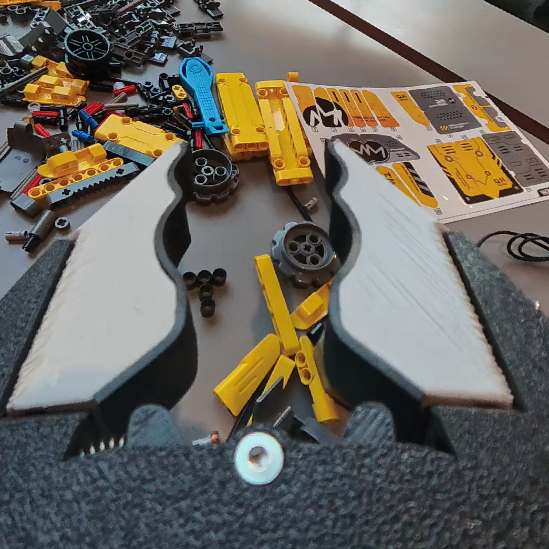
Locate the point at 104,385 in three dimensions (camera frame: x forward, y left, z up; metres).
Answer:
(0.067, 0.026, -0.015)

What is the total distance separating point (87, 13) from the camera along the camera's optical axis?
0.984ft

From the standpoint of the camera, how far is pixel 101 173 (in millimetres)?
244

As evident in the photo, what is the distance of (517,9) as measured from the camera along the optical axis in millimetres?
1734

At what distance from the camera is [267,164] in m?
0.275

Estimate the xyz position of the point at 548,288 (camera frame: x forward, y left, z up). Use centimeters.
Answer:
(26.9, -16.5, -0.2)

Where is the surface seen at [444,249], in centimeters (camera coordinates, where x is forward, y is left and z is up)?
(9.2, -3.6, 0.7)

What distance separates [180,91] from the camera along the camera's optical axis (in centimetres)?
28.8

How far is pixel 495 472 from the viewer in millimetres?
62

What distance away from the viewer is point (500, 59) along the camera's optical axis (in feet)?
1.236

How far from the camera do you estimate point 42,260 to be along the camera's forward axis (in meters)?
0.086

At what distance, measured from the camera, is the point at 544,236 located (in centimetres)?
28.7
